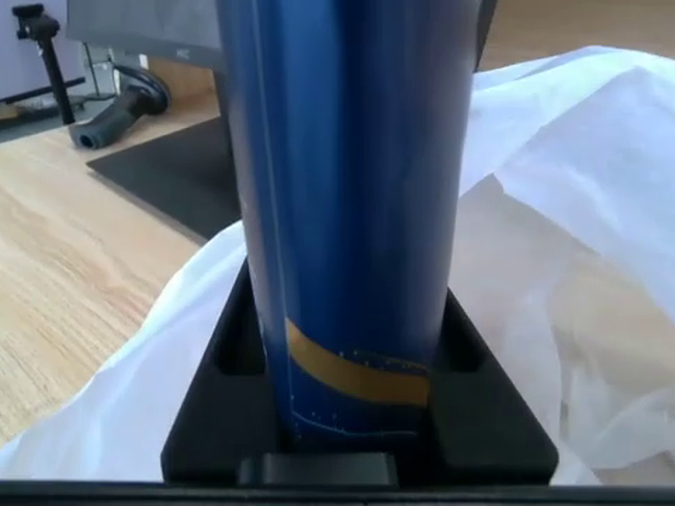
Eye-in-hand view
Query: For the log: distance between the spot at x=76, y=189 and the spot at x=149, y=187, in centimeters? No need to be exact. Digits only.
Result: 8
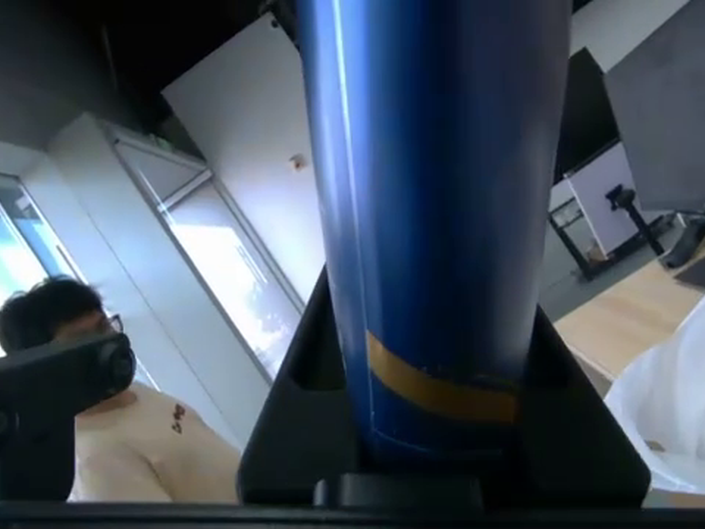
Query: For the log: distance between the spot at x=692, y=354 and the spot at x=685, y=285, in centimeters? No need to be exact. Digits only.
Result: 33
